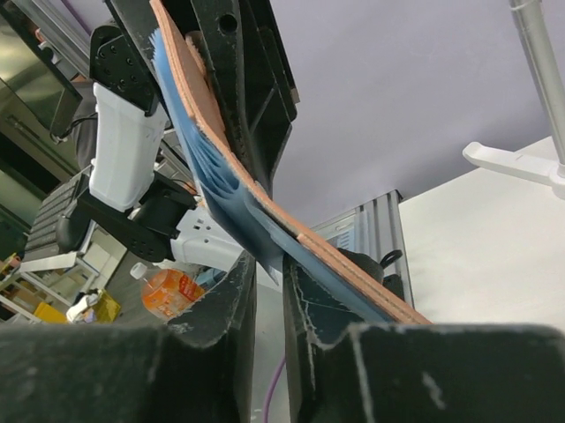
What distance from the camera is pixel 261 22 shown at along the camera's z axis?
0.634 ft

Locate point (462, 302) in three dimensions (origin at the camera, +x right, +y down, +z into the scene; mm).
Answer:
(229, 117, 489)

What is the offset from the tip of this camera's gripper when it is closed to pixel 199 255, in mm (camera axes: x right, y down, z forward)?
(-94, 34, 301)

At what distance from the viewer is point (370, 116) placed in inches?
25.73

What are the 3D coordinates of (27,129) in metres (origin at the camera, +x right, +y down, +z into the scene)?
(-3.184, -1.033, 4.664)

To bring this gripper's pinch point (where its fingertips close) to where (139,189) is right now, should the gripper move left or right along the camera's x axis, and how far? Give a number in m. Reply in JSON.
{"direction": "left", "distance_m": 0.152}

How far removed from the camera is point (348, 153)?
706mm

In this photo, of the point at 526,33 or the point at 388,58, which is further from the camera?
the point at 388,58

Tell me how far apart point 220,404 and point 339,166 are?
2.257ft

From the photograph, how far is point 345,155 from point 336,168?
34mm

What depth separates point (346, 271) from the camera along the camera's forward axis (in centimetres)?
10.7

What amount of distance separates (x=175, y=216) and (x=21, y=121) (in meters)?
5.303

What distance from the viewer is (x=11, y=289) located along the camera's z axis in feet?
12.507

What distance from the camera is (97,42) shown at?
277mm

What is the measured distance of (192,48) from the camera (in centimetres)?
15.4

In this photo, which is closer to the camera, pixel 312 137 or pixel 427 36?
pixel 427 36

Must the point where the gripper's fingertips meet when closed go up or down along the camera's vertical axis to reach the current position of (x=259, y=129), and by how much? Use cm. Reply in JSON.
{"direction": "up", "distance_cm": 5.8}

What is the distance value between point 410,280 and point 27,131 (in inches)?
213.62

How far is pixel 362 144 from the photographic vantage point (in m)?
0.688

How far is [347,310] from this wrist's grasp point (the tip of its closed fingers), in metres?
0.066

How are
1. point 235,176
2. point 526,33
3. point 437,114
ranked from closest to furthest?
point 235,176
point 526,33
point 437,114

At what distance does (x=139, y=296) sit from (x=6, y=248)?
2.310 m

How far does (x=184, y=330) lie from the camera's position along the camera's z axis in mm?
73

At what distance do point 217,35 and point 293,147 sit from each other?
563mm

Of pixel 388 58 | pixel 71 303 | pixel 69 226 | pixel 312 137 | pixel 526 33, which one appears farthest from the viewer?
pixel 71 303

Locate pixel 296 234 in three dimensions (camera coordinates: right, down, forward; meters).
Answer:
(0.004, 0.006, 0.106)
